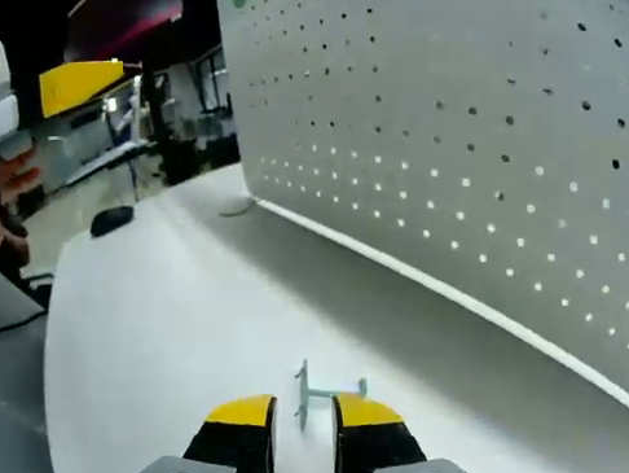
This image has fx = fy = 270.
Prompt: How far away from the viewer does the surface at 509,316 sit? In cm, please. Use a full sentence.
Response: The estimated depth of the surface at 509,316 from the camera is 17.1 centimetres.

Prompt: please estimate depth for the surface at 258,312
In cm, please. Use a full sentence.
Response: From the lens, the surface at 258,312 is about 21.6 centimetres away.

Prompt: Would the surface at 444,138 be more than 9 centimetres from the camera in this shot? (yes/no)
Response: Yes.

